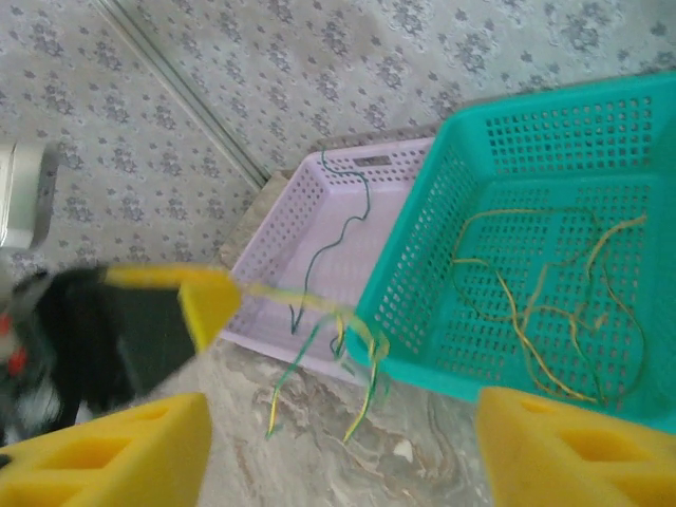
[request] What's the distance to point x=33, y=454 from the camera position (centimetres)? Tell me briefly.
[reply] Point x=33, y=454 sits about 7 cm away.
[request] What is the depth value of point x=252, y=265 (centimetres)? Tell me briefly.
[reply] It's 62 cm away.
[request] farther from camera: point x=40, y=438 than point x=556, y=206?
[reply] No.
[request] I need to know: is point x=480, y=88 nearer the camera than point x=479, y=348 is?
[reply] No.
